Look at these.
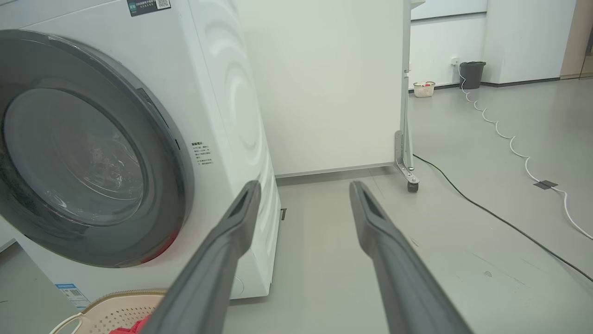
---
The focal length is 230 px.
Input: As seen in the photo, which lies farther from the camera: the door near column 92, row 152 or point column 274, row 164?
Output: Point column 274, row 164, it's more distant.
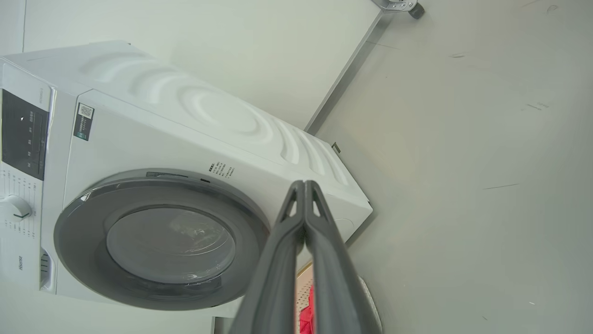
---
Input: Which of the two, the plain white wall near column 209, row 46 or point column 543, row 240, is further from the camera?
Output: The plain white wall near column 209, row 46 is farther.
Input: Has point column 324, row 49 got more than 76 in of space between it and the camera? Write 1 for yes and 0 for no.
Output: 0
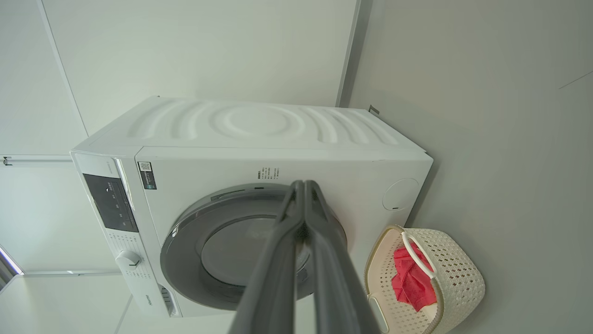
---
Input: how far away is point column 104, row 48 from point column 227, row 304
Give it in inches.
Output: About 38.6 in.
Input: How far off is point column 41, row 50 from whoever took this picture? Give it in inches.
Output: 30.3 in.
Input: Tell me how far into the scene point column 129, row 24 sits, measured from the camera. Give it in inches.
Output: Estimated at 30.7 in.
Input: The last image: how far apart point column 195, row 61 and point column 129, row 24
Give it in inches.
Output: Just about 9.2 in.
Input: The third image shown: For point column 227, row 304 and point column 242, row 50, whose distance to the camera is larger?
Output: The farther one is point column 242, row 50.
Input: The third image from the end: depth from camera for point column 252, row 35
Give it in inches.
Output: Its depth is about 34.5 in.
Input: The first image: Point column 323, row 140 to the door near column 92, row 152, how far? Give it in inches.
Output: Best guess: 32.5 in.
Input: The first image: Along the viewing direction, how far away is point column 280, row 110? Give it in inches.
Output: 39.8 in.
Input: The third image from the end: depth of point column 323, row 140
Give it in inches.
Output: About 42.0 in from the camera.
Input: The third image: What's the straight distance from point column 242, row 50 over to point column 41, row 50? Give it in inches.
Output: It's about 28.0 in.
